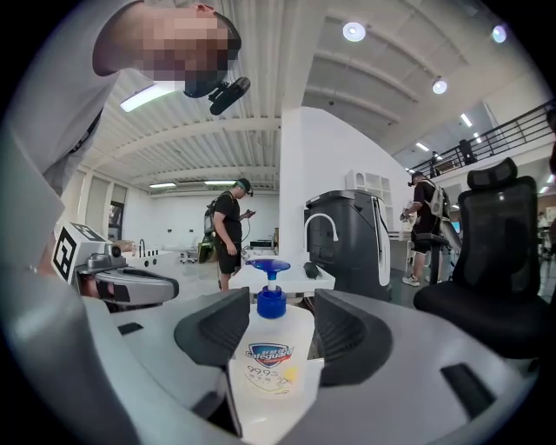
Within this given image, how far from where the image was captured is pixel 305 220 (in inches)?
52.86

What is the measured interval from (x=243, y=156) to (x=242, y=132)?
2.658 feet

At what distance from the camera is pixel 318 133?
230.1 centimetres

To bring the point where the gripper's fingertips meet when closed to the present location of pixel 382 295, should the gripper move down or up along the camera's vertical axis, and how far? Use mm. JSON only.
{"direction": "down", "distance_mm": 561}

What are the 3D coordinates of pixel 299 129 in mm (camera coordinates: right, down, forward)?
(195, -1174, 1377)

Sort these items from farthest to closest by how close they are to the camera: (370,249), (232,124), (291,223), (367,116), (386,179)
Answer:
(367,116) → (386,179) → (232,124) → (291,223) → (370,249)

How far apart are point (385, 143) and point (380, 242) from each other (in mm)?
6876

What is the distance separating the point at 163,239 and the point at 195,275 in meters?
3.177

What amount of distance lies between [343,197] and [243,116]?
81.34 inches

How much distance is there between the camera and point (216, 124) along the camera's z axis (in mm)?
1723

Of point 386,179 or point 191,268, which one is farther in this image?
point 191,268

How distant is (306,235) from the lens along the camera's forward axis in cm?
79.8

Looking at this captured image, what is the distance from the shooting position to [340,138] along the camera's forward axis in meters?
2.371

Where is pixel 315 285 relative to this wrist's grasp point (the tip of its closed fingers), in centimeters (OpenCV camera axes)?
(15.3, 21.7, 44.2)

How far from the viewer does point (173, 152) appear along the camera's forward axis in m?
2.335

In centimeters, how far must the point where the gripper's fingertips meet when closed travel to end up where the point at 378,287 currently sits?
119.8

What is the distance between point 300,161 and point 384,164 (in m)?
2.553

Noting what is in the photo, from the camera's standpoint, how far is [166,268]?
2.007 m

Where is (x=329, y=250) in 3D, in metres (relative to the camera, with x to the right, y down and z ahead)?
(0.360, 0.196, 0.974)

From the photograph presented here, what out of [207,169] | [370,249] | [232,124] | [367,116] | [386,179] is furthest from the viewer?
[367,116]

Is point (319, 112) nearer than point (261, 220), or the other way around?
point (319, 112)

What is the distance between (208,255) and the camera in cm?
164.3

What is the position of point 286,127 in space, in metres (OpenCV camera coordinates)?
(0.037, -1.184, 1.362)

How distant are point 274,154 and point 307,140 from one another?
883 millimetres

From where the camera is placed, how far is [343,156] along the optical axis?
234.3 centimetres

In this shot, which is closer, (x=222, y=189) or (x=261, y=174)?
(x=261, y=174)

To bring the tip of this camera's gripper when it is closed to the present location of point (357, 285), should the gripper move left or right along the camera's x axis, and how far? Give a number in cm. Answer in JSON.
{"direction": "right", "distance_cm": 54.3}
